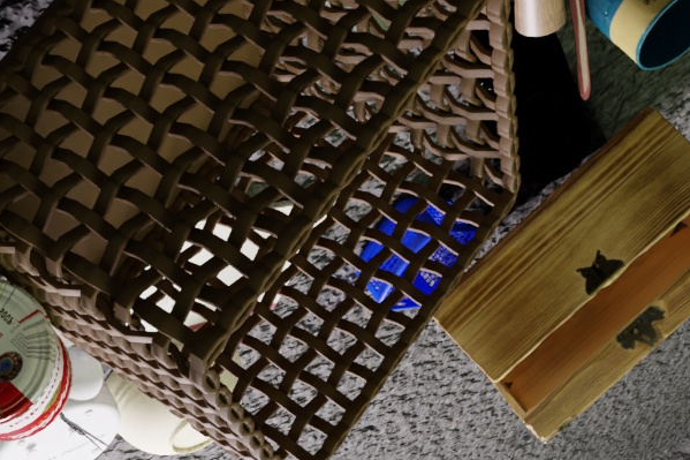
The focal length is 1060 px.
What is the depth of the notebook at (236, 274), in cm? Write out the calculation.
Opposite edges: (144, 329), (323, 218)
True span: about 18.7 cm
Apparent span = sqrt((323 - 144)^2 + (329 - 218)^2) = 211 px
Depth = focal length * true span / apparent span = 1060 * 18.7 / 211 = 93.9 cm
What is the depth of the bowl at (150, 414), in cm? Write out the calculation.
Opposite edges: (107, 376), (206, 448)
True span: about 11.9 cm
Apparent span = sqrt((206 - 107)^2 + (448 - 376)^2) = 122 px
Depth = focal length * true span / apparent span = 1060 * 11.9 / 122 = 103.4 cm
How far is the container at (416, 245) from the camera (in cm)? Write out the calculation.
Opposite edges: (440, 210), (373, 300)
True span: about 11.2 cm
Apparent span = sqrt((440 - 373)^2 + (300 - 210)^2) = 112 px
Depth = focal length * true span / apparent span = 1060 * 11.2 / 112 = 106.0 cm
